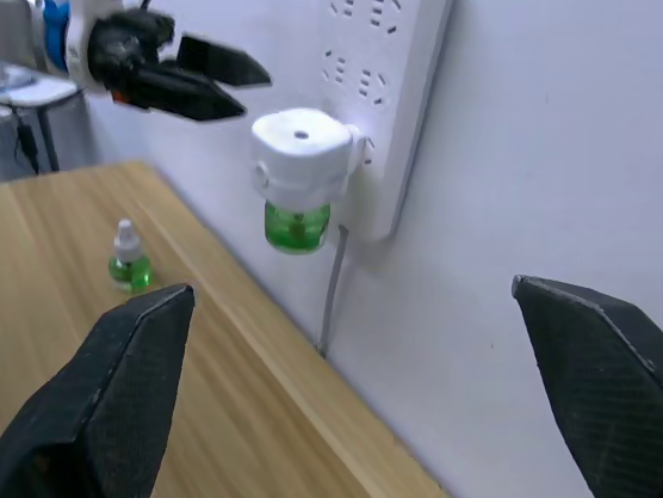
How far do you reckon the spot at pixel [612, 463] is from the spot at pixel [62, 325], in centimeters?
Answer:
51.1
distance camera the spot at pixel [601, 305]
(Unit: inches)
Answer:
3.1
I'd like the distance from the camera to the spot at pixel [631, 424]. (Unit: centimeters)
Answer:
6.8
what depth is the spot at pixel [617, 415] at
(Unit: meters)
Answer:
0.070
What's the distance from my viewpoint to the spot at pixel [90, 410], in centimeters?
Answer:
5.9
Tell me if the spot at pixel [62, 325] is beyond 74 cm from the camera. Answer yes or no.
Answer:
no
